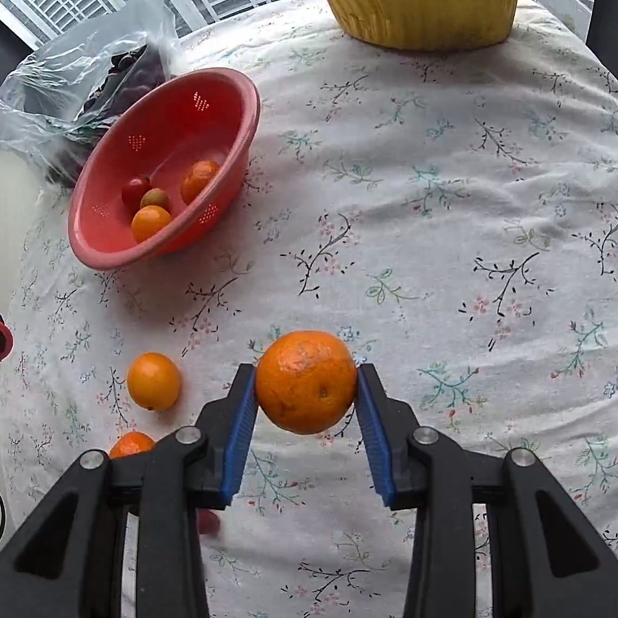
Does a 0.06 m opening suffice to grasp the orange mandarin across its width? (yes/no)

Yes.

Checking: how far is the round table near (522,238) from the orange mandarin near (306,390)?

0.162 m.

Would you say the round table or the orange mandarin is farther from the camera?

The round table.

